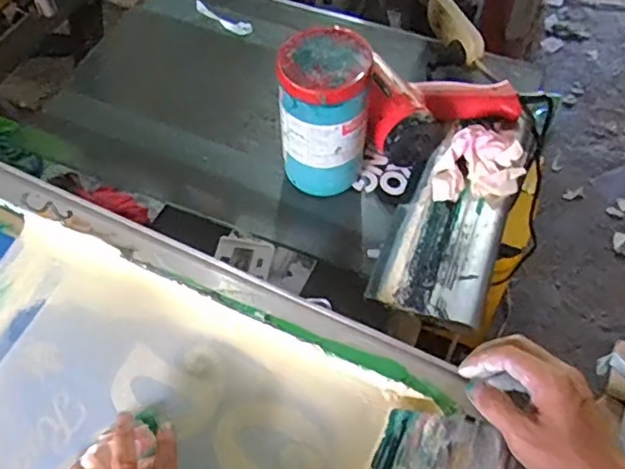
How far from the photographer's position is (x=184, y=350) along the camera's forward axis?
0.56 m

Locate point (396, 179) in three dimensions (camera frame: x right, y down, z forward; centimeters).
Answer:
(10.3, -6.7, 71.3)

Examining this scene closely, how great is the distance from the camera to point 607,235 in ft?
5.64

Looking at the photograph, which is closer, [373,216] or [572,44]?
[373,216]

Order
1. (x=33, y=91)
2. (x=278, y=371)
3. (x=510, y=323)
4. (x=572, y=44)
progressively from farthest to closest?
(x=572, y=44), (x=510, y=323), (x=33, y=91), (x=278, y=371)

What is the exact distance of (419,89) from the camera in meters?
0.71

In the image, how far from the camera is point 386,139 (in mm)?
673

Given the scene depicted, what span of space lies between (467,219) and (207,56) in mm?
461

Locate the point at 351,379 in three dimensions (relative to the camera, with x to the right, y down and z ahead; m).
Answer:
(0.037, 0.138, 0.559)

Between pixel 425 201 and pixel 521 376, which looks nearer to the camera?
pixel 521 376

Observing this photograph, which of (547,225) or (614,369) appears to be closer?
(614,369)

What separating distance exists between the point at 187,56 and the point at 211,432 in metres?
0.57

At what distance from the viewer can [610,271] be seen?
5.468ft

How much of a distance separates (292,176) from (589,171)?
143.5 centimetres

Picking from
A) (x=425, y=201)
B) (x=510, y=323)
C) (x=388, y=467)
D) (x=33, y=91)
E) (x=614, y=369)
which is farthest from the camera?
(x=510, y=323)

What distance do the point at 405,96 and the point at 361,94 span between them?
0.11m

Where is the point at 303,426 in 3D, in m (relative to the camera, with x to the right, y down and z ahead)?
(-0.008, 0.176, 0.536)

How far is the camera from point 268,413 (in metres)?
0.54

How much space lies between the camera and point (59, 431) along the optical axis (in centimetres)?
52.2

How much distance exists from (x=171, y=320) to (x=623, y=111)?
1885mm

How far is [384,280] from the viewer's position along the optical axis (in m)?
0.62

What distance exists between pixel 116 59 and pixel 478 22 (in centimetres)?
146.2

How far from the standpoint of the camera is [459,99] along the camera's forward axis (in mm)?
718
